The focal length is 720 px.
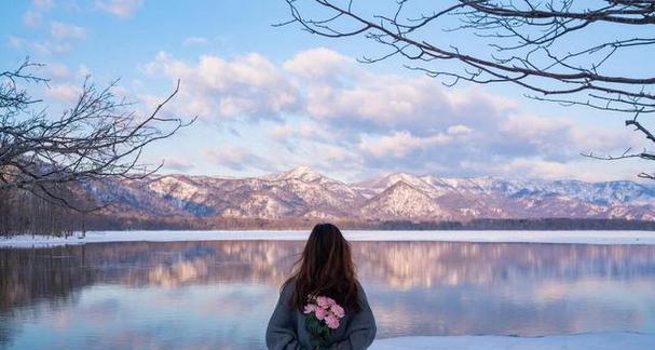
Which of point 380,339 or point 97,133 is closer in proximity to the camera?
point 97,133

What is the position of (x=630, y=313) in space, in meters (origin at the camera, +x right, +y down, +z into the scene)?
(5.52, 2.52, 13.16)

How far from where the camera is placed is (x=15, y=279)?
62.5 feet

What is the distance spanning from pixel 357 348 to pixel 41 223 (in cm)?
5360

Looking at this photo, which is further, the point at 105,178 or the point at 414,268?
the point at 414,268

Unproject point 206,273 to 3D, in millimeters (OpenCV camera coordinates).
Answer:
(-3613, 2952, 21609)

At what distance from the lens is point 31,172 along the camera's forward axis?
323 cm

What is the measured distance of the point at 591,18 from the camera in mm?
2125

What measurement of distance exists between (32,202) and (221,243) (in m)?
13.9

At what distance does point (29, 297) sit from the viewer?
50.3 ft

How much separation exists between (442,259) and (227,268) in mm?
9908

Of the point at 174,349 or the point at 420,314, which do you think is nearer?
the point at 174,349

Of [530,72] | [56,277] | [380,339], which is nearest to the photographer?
[530,72]

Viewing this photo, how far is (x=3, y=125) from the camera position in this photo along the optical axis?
9.71 ft

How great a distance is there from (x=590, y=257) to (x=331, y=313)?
31158 millimetres

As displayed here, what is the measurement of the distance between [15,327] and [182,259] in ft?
56.2

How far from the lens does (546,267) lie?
25109mm

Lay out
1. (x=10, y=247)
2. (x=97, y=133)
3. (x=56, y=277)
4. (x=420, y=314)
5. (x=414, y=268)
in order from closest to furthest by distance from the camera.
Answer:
1. (x=97, y=133)
2. (x=420, y=314)
3. (x=56, y=277)
4. (x=414, y=268)
5. (x=10, y=247)

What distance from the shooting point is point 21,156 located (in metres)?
3.06

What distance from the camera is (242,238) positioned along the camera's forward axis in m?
61.4

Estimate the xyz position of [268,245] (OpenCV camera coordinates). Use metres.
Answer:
(-3.62, 4.31, 44.12)

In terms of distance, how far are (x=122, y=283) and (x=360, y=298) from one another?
16756 mm

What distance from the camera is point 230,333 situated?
36.1 feet
